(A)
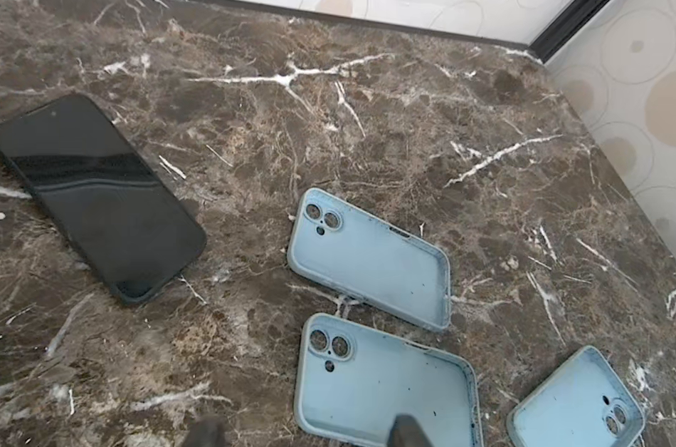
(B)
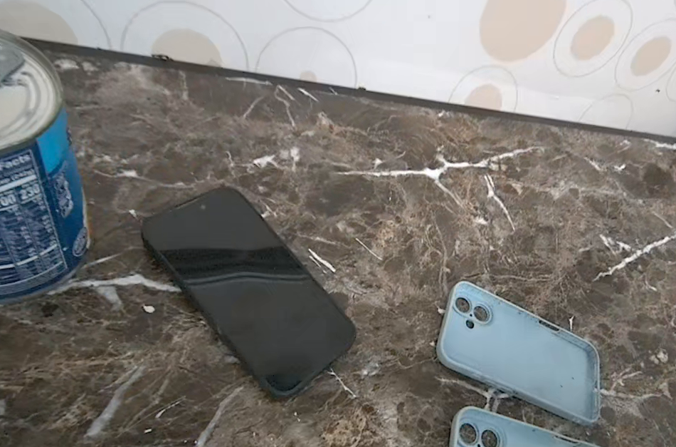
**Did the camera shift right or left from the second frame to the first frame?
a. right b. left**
a

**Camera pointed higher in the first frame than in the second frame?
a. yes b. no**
b

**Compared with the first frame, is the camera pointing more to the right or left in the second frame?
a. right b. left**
b

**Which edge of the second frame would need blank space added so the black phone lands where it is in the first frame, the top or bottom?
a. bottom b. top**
a

